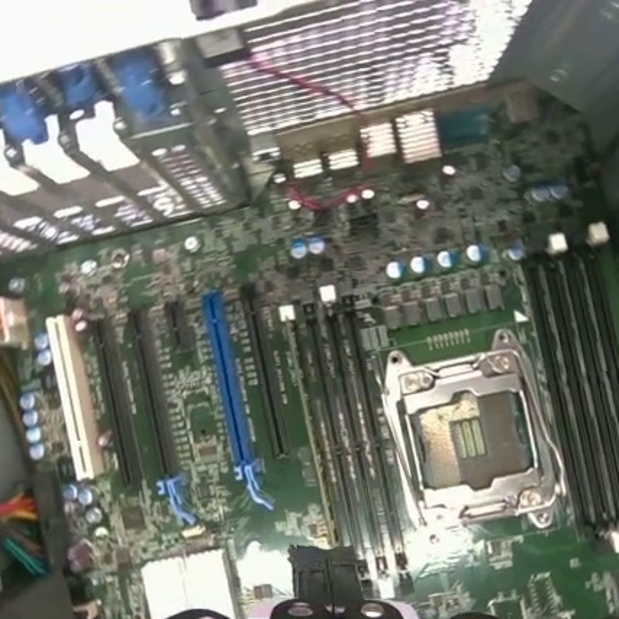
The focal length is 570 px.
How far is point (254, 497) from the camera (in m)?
0.285
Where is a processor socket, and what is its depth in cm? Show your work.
Location: (479, 453)
Edge pixels: (458, 358), (489, 517)
Apparent span = √((489 − 458)² + (517 − 358)²) = 162 px
True span ≈ 8.2 cm
Distance = focal length × true span / apparent span = 570 × 8.2 / 162 = 28.9 cm
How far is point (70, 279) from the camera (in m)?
0.311
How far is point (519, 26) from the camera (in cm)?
21.5
